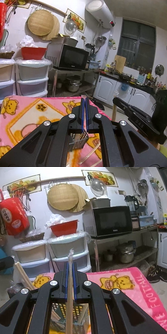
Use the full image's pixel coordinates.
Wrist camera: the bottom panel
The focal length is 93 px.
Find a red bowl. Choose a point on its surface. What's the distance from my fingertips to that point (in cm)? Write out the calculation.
Where the fingertips would meet: at (70, 267), depth ~ 12.9 cm
Red bowl: at (65, 227), depth ~ 79.6 cm
Ahead = object depth - fingertip depth = 79.6 - 12.9 = 66.7 cm
Right of the fingertips ~ -4.3 cm
Down from the fingertips ~ -16.2 cm
Straight-line distance = sqrt(ahead**2 + right**2 + down**2) = sqrt(66.7**2 + (-4.3)**2 + (-16.2)**2) = 68.8 cm
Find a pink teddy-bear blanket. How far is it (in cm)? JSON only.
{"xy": [139, 287], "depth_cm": 34.8}
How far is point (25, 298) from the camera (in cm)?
5.6
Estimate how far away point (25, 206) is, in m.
0.995
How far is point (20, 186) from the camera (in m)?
0.958
